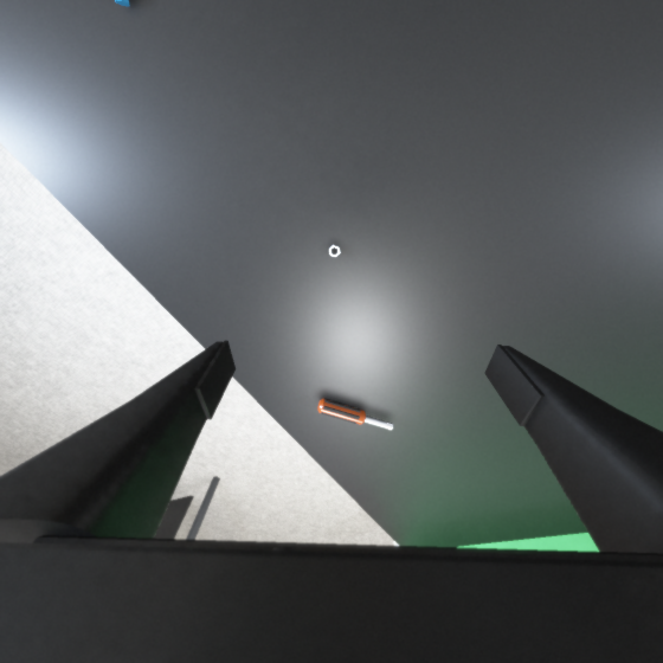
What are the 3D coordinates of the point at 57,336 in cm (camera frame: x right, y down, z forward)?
(-143.4, 2.8, 135.8)

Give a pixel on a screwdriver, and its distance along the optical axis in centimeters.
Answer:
[349,413], 35.1 centimeters

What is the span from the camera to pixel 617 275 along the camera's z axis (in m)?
0.244

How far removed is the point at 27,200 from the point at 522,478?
1746 millimetres

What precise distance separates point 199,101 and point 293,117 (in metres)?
0.071

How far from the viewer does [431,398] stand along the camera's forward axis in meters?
0.348

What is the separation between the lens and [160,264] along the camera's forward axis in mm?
269

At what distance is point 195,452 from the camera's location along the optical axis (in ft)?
6.172

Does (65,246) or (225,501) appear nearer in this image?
(65,246)

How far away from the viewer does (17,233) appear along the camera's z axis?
106.4 cm

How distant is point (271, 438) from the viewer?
67.80 inches

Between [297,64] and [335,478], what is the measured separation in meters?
0.547

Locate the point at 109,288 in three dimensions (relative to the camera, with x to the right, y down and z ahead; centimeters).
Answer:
(-100.5, -19.6, 117.5)

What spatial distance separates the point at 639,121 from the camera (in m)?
0.184

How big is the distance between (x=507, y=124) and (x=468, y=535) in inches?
28.86

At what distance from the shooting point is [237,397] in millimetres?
1520

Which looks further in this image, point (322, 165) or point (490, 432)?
point (490, 432)

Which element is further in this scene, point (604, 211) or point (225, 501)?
point (225, 501)
